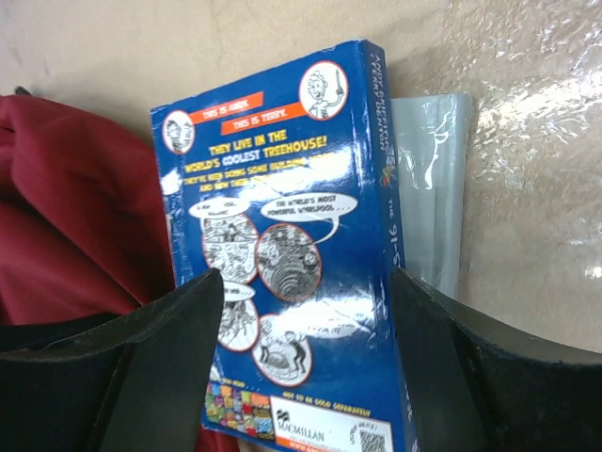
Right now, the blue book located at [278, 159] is 0.06 m from the gripper tips.
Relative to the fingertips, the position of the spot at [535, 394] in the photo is lower.
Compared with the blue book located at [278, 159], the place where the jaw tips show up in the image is lower.
